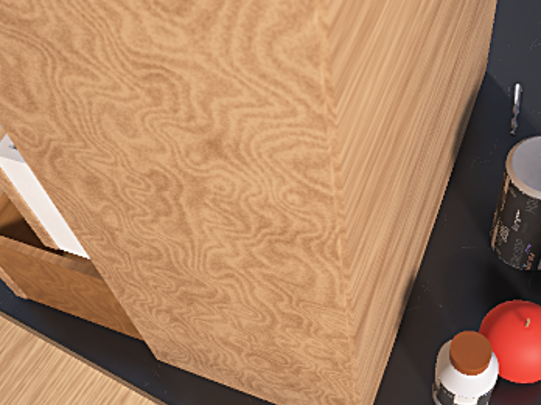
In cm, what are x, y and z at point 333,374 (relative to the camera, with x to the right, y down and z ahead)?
(4.4, 12.1, 51.1)

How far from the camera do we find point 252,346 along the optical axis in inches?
20.92

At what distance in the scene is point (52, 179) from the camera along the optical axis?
0.426 meters

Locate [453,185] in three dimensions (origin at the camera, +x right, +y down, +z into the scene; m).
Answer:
(0.184, -0.017, 0.735)

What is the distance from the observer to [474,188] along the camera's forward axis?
0.729m

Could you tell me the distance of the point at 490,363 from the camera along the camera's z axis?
0.548m

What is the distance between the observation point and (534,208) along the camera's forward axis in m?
0.590

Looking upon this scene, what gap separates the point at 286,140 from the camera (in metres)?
0.298

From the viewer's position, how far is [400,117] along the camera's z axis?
401 millimetres

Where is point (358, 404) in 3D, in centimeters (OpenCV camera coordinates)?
(6.6, 15.2, 55.2)

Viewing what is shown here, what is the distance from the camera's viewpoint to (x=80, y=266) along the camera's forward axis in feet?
1.929

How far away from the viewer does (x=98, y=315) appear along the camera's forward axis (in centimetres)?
66.8
